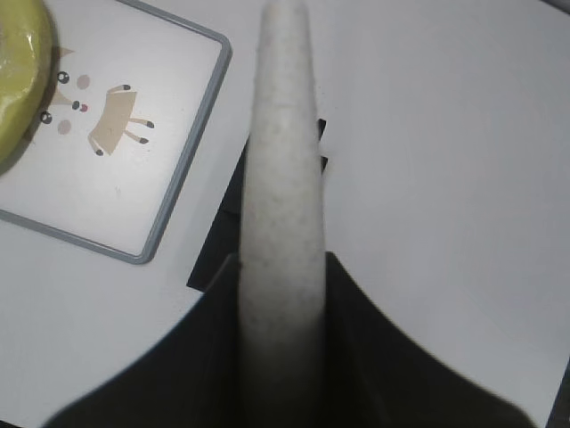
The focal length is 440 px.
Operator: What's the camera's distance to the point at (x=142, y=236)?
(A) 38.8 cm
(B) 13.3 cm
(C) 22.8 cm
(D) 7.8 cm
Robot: (A) 38.8 cm
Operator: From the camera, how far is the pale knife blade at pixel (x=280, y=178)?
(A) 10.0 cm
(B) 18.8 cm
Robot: (A) 10.0 cm
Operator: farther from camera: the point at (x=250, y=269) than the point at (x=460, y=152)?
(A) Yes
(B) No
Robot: (B) No
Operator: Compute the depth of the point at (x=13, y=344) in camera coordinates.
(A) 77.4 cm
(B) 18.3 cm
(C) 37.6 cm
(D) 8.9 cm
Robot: (C) 37.6 cm
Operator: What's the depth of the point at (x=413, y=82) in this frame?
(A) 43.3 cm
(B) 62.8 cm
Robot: (A) 43.3 cm
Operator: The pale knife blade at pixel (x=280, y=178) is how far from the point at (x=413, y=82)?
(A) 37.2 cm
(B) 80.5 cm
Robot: (A) 37.2 cm
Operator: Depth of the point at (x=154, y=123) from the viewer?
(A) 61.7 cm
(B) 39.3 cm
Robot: (B) 39.3 cm
